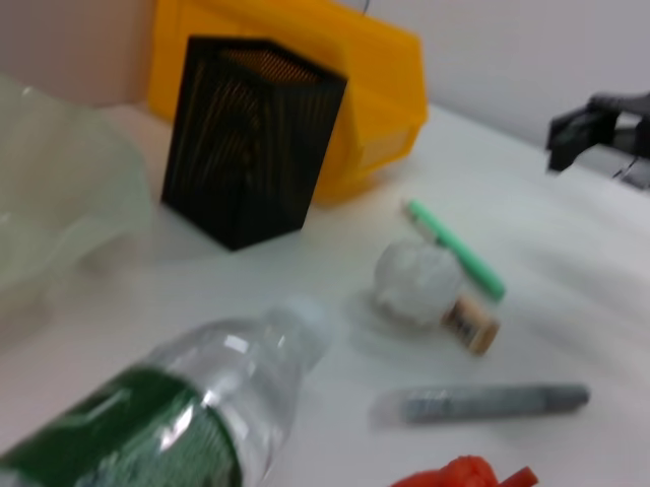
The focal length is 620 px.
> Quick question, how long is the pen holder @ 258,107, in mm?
~137 millimetres
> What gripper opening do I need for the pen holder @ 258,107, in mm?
~95 millimetres
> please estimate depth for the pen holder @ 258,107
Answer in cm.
~34.1 centimetres
